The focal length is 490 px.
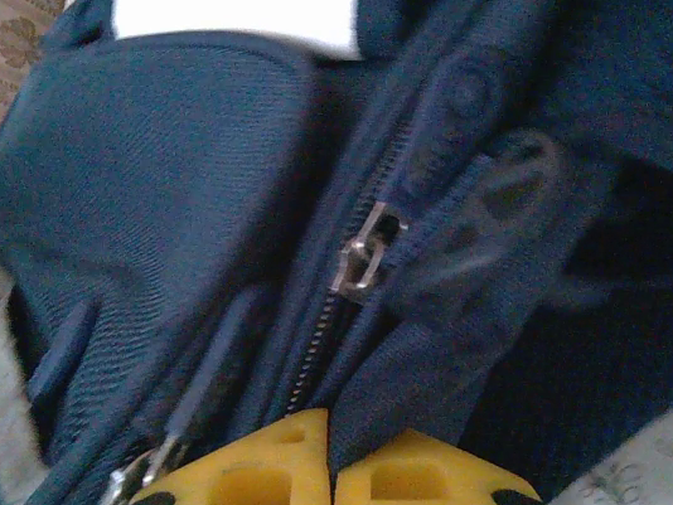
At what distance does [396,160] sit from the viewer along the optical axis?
0.086 m

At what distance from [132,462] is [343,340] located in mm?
50

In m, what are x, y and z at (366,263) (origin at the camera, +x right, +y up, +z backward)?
(0.005, -0.002, -0.086)

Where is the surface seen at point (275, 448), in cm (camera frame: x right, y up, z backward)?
(-0.9, -3.0, -7.5)

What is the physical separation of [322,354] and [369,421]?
2.1 centimetres

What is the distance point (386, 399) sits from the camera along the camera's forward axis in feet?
0.240

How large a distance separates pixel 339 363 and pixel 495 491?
0.033 meters

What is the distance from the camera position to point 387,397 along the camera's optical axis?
7.3cm

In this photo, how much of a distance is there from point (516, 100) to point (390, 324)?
45mm

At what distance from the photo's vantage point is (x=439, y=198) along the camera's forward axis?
0.085 meters

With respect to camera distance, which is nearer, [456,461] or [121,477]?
[456,461]

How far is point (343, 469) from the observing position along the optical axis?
7.0 cm

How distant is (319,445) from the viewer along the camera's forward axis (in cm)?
7.6

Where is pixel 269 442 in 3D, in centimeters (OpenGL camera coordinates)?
(-1.1, -3.0, -7.7)

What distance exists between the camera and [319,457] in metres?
0.073

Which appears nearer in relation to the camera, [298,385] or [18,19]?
[298,385]

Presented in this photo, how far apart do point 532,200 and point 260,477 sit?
5.9 cm

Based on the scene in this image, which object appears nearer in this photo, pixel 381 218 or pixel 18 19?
pixel 381 218

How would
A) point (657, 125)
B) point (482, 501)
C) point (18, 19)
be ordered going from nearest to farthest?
point (482, 501), point (657, 125), point (18, 19)

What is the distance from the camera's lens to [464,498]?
6.3 cm

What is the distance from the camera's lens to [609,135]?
0.279ft

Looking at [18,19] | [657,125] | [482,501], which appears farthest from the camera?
[18,19]

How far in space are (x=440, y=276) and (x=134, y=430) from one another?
6.9cm
